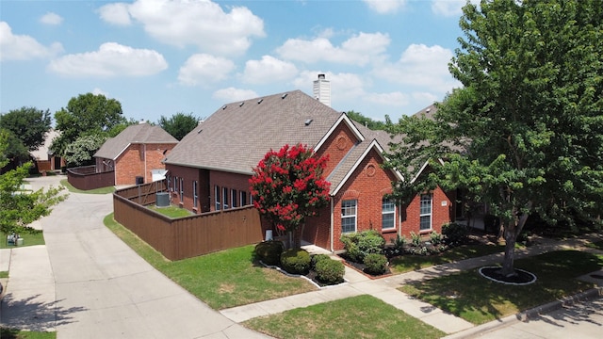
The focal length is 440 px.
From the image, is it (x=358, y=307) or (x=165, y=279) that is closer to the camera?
(x=358, y=307)

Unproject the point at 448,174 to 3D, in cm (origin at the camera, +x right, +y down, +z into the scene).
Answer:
(417, 15, 1248)

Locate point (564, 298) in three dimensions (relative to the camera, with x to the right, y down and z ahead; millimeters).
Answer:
(8141, 3976, 13555)

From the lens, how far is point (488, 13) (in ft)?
44.9

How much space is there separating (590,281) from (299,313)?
10654 millimetres

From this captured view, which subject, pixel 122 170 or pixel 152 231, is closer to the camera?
pixel 152 231

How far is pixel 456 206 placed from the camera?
23.3 metres

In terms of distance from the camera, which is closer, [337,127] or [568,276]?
[568,276]

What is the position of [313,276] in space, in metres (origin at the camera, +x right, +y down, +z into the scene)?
(0.41, 3.70, 15.16)

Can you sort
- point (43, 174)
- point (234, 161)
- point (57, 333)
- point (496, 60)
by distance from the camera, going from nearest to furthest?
point (57, 333), point (496, 60), point (234, 161), point (43, 174)

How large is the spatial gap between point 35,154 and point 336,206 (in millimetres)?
73779

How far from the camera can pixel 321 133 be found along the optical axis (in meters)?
19.6

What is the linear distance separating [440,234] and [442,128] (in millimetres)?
7130

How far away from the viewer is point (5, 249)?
19.5 m

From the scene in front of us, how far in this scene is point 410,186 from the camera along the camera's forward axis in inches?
617

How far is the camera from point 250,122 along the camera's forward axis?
1094 inches

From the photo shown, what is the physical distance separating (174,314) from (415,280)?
8.06 metres

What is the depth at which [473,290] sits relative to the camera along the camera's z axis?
13961 mm

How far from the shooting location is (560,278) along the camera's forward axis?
1536 cm

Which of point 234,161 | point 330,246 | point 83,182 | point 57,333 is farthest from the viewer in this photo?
point 83,182

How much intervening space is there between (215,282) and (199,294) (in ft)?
3.76

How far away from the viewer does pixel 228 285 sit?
14.2 meters

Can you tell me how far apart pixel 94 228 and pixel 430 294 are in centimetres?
1920
